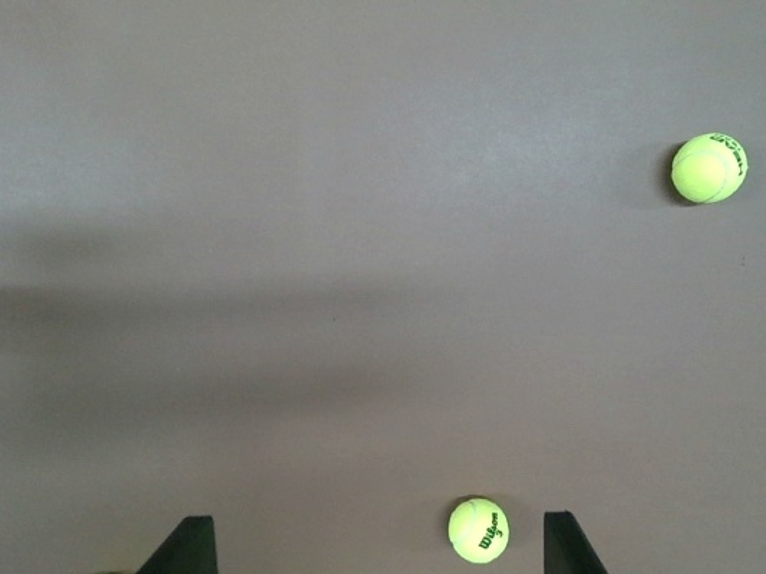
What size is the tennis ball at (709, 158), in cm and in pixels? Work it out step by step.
Actual size: about 6.7 cm
Endpoints: (709, 133), (709, 202)
Size in the image = 202 - 133 = 69 px
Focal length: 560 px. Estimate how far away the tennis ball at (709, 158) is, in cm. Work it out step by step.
Depth = focal length * actual size / size in the image = 560 * 6.7 / 69 = 54.4 cm
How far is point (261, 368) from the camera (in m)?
0.638
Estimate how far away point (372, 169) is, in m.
0.590
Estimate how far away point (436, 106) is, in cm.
57.5
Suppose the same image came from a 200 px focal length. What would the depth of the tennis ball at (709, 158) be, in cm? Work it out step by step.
Depth = focal length * actual size / size in the image = 200 * 6.7 / 69 = 19.4 cm
